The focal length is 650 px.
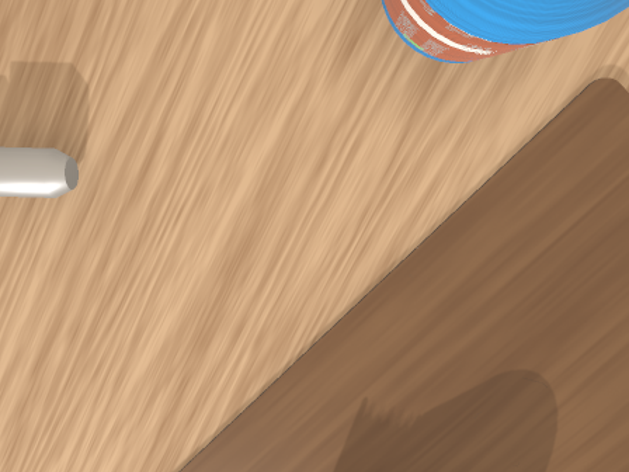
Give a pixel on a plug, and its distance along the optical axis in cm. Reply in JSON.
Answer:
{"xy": [18, 172], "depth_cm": 26.6}

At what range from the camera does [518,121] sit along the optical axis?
26.8 centimetres

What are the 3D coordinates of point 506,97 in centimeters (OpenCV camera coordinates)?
(7.9, -5.7, 26.6)

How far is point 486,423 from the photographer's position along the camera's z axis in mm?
294

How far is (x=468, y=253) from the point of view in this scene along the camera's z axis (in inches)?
10.95

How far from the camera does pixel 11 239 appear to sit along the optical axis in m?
0.29

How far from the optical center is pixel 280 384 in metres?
0.30

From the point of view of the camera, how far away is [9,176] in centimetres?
26.6

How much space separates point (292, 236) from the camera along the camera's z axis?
0.933ft

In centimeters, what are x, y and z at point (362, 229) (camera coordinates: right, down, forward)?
(2.1, -0.3, 28.2)

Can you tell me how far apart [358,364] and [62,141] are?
160 millimetres

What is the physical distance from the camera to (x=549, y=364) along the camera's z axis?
0.939ft
